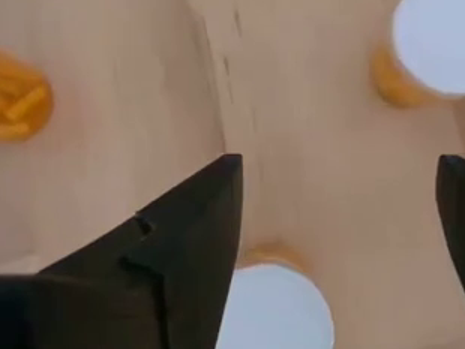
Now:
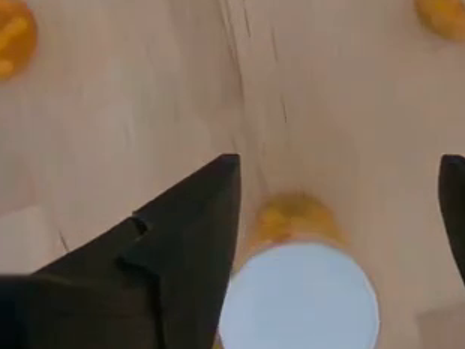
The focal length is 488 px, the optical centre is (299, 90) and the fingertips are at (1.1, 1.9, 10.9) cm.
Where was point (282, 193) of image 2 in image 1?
[263, 243]
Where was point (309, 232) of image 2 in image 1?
[287, 261]
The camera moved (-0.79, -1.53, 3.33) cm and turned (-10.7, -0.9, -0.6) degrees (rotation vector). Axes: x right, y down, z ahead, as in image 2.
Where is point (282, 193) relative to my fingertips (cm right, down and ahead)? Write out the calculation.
Same point in image 1: (263, 243)
Lens distortion: small
Without the rotation = (263, 243) rotated by (10.7, 0.9, 0.6) degrees = (271, 147)
Disparity in y = 147 − 193 = -46 px
Pixels from centre = 147 − 90 = 57 px
Depth = (focal length × move down − pixels from centre × move ahead) ÷ disparity = (488 × (-1.53) − 57 × 3.33) ÷ (-46) = (-746.64 − 189.81) ÷ (-46) = -936.45 ÷ (-46) = 20.4 cm
Right of the camera = (x − centre x) × depth ÷ focal length = (282 − 299) × 20.4 ÷ 488 = -0.7 cm
Down from the camera = (y − centre y) × depth ÷ focal length = (193 − 90) × 20.4 ÷ 488 = 4.3 cm
From the fingertips = (right, down, depth) − fingertips = (-0.7, 4.3, 20.4) − (1.1, 1.9, 10.9) = (-1.8, 2.4, 9.5) cm
Between the fingers? no
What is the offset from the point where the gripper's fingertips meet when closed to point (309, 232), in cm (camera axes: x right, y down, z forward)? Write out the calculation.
Same point in image 1: (287, 261)
Lens distortion: small
Without the rotation = (287, 261) rotated by (10.7, 0.9, 0.6) degrees = (294, 164)
Disparity in y = 164 − 232 = -68 px
Pixels from centre = 164 − 90 = 74 px
Depth = (focal length × move down − pixels from centre × move ahead) ÷ disparity = (488 × (-1.53) − 74 × 3.33) ÷ (-68) = (-746.64 − 246.42) ÷ (-68) = -993.06 ÷ (-68) = 14.6 cm
Right of the camera = (x − centre x) × depth ÷ focal length = (309 − 299) × 14.6 ÷ 488 = 0.3 cm
Down from the camera = (y − centre y) × depth ÷ focal length = (232 − 90) × 14.6 ÷ 488 = 4.2 cm
From the fingertips = (right, down, depth) − fingertips = (0.3, 4.2, 14.6) − (1.1, 1.9, 10.9) = (-0.8, 2.3, 3.7) cm
Between the fingers? no
